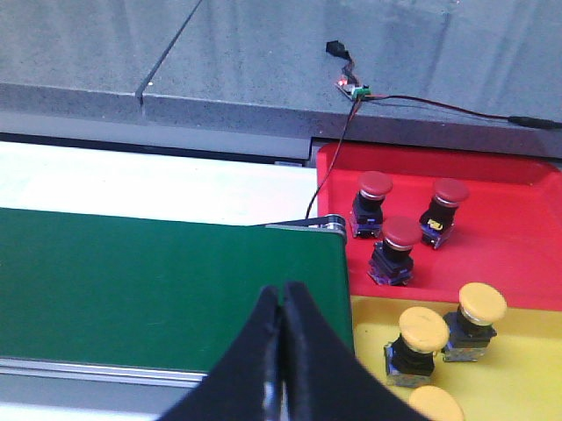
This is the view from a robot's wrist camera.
Operator: Which object has the greater depth, point column 151, row 190 or the yellow tray at column 527, row 378?
Robot: point column 151, row 190
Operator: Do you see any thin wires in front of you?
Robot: Yes, there are thin wires in view.
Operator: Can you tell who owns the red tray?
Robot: No, I can't tell who owns the red tray from a photo.
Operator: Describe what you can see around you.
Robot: A flat green surface like a conveyor belt is on the left, with a red area and a yellow area on the right holding dark pieces with red or yellow round tops. Behind them is a grey slab with a small circuit board and wires on it. A blurry dark shape, probably my gripper, sticks up from the bottom of the view.
Operator: Looking at this photo, what's the depth of the red tray at column 518, row 241 (m)? Round it. Number only.
Robot: 0.52
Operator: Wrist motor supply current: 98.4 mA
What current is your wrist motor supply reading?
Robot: 98.4 mA
Operator: Tell me by how much point column 470, row 230 is farther from the camera than the green belt at column 168, row 290. I need it in m. Round it. Number only.
Robot: 0.17
